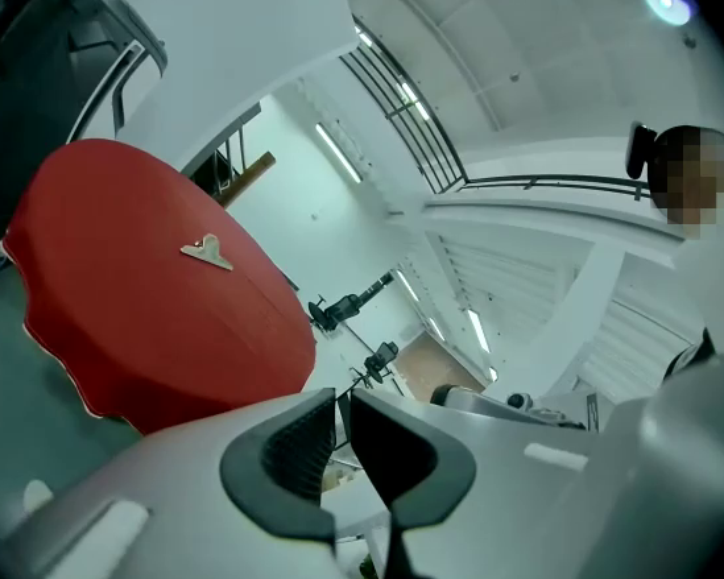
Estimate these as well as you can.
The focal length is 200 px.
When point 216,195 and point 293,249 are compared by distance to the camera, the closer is point 216,195.
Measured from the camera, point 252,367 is 1 ft away.
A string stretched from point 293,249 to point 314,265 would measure 2 ft.
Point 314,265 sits 13 ft from the camera.
